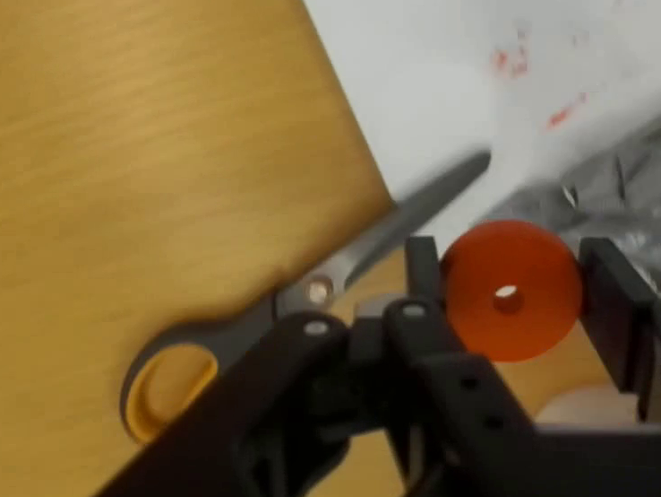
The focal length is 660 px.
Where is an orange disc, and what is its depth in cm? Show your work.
Position in the image: (513, 326)
Opposite edges: (508, 220), (518, 361)
Size in pixels = sqrt((518 - 508)^2 + (361 - 220)^2) = 141 px
Physical size: about 3.6 cm
Depth = focal length * physical size / size in pixels = 660 * 3.6 / 141 = 16.9 cm
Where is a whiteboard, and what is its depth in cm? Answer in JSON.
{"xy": [424, 25], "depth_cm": 21.2}
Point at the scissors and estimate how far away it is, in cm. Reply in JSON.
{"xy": [322, 288], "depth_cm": 25.5}
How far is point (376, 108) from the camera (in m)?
0.226
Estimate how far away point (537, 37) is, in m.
0.213
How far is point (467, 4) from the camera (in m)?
0.209
